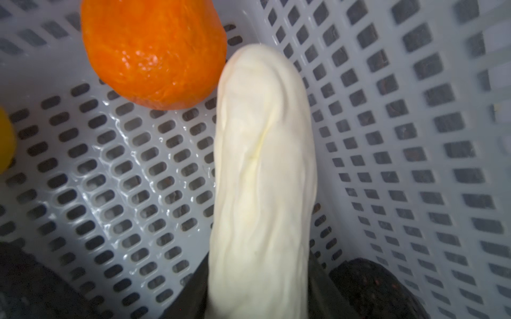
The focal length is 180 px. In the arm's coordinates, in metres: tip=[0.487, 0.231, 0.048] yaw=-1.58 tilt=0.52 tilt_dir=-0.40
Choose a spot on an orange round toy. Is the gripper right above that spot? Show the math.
Orange round toy: at (155, 43)
Where the gripper would land: (256, 256)
Gap right in the image: about -0.043 m
Gap up in the image: about 0.089 m
Image right, in the arm's axes = (cos(yaw), sin(yaw)) = (cos(-1.58), sin(-1.58)) = (-0.009, -1.000)
Image up, in the arm's axes = (-sin(yaw), cos(yaw)) = (1.000, -0.009)
Move = gap right * image right + gap up * image up = -0.043 * (-0.009, -1.000) + 0.089 * (1.000, -0.009) = (0.089, 0.042) m
Goal = tip + move = (0.487, 0.231) + (0.089, 0.042) = (0.576, 0.273) m
Length of the move = sqrt(0.089^2 + 0.042^2) = 0.098 m
Lined up (within 0.02 m)? 0.098 >= 0.02, so no
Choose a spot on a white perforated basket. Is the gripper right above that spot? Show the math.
White perforated basket: at (107, 183)
Where the gripper would land: (256, 256)
Gap right in the image: about -0.085 m
Gap up in the image: about 0.033 m
Image right, in the arm's axes = (cos(yaw), sin(yaw)) = (cos(-1.58), sin(-1.58)) = (-0.009, -1.000)
Image up, in the arm's axes = (-sin(yaw), cos(yaw)) = (1.000, -0.009)
Move = gap right * image right + gap up * image up = -0.085 * (-0.009, -1.000) + 0.033 * (1.000, -0.009) = (0.034, 0.085) m
Goal = tip + move = (0.487, 0.231) + (0.034, 0.085) = (0.521, 0.316) m
Length of the move = sqrt(0.034^2 + 0.085^2) = 0.092 m
Lined up (within 0.02 m)? 0.092 >= 0.02, so no
